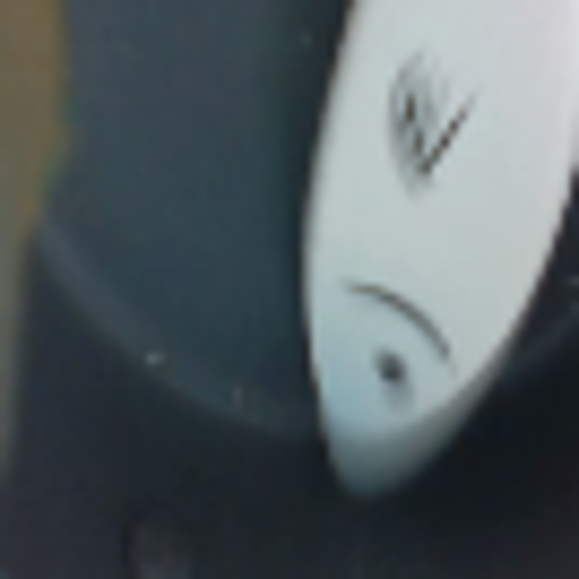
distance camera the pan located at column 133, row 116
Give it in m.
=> 0.161
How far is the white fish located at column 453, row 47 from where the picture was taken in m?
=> 0.140
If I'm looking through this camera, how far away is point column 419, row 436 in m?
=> 0.157
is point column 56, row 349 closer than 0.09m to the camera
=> no
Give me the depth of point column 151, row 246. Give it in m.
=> 0.166
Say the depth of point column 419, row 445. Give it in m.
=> 0.158
